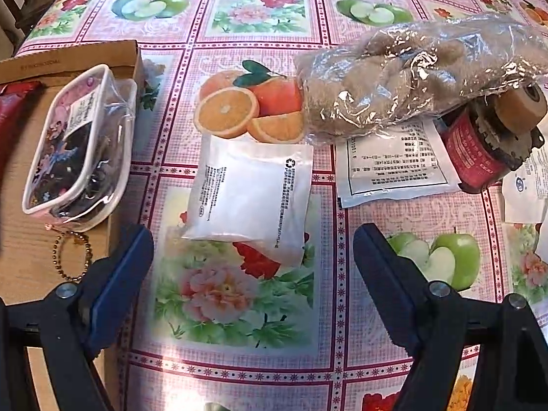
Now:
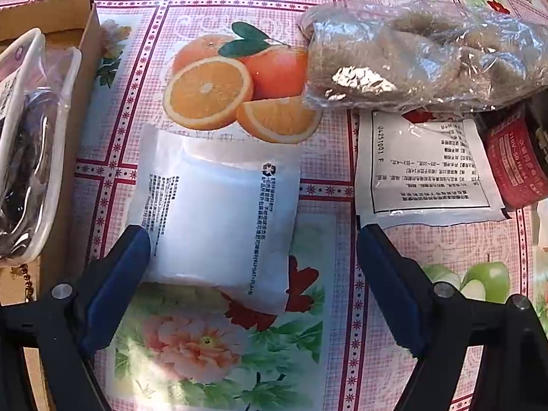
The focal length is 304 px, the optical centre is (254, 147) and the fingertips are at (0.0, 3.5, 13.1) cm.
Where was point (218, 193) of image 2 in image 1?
[254, 178]
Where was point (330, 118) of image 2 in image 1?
[316, 128]
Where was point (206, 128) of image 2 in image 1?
[226, 137]
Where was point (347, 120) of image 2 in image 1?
[329, 129]
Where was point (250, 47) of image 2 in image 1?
[256, 79]
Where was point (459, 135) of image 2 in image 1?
[417, 132]
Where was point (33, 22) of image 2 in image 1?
[88, 59]
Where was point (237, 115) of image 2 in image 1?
[248, 127]
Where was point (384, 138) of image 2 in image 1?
[355, 141]
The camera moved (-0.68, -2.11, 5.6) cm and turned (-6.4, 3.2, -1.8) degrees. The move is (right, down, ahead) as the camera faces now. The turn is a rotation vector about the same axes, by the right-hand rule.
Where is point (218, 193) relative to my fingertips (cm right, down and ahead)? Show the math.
Match in image 1: (254, 178)
Lens distortion: small
Without the rotation = (254, 178) rotated by (6.4, -3.2, 1.8) degrees = (237, 144)
Parallax in y = 144 − 193 = -49 px
Pixels from centre = 144 − 147 = -3 px
Depth = (focal length × move down − pixels from centre × move ahead) / parallax = (304 × (-2.11) − (-3) × 5.6) / (-49) = (-641.44 − (-16.8)) / (-49) = -624.64 / (-49) = 12.7 cm
Right of the camera = (x − centre x) × depth / focal length = (218 − 254) × 12.7 / 304 = -1.5 cm
Down from the camera = (y − centre y) × depth / focal length = (193 − 147) × 12.7 / 304 = 1.9 cm
Offset = (right, down, depth) − fingertips = (-1.5, 1.9, 12.7) − (0.0, 3.5, 13.1) = (-1.5, -1.6, -0.4) cm
Between the fingers? maybe
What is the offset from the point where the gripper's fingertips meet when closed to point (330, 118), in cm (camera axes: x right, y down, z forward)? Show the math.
Match in image 1: (316, 128)
Lens distortion: small
Without the rotation = (316, 128) rotated by (6.4, -3.2, 1.8) degrees = (300, 96)
Parallax in x = 300 − 330 = -30 px
Pixels from centre = 300 − 254 = 46 px
Depth = (focal length × move right − pixels from centre × move ahead) / parallax = (304 × (-0.68) − 46 × 5.6) / (-30) = (-206.72 − 257.6) / (-30) = -464.32 / (-30) = 15.5 cm
Right of the camera = (x − centre x) × depth / focal length = (330 − 254) × 15.5 / 304 = 3.9 cm
Down from the camera = (y − centre y) × depth / focal length = (118 − 147) × 15.5 / 304 = -1.5 cm
Offset = (right, down, depth) − fingertips = (3.9, -1.5, 15.5) − (0.0, 3.5, 13.1) = (3.9, -5.0, 2.4) cm
Between the fingers? no
